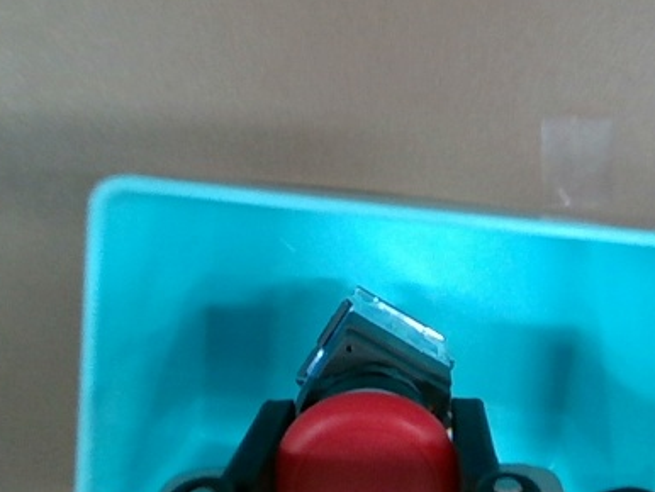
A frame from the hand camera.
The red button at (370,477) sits 0.136 m from the camera.
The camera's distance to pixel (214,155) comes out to 0.221 m.
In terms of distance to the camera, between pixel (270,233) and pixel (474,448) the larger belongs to pixel (270,233).
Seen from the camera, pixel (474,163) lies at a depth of 0.211 m.
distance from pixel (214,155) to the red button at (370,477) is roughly 0.123 m
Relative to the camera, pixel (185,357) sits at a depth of 0.221 m.
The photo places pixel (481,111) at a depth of 0.208 m.
